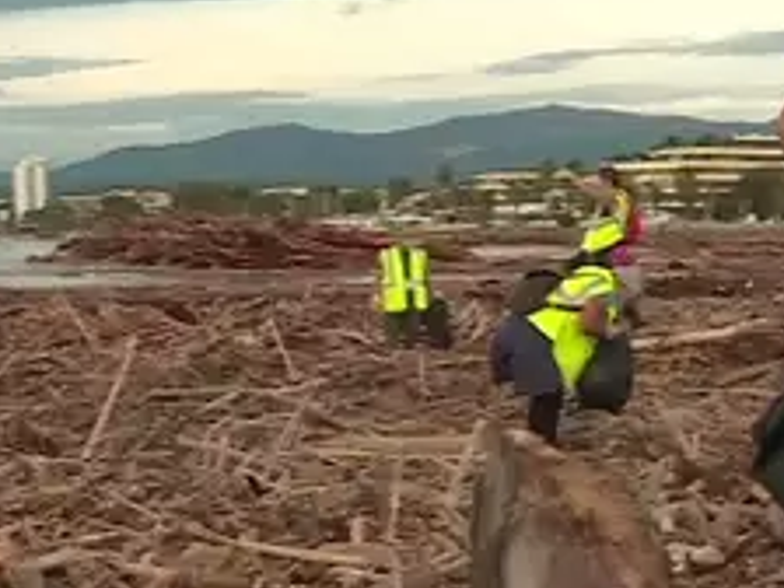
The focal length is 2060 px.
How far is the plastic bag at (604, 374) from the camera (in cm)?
1003.1
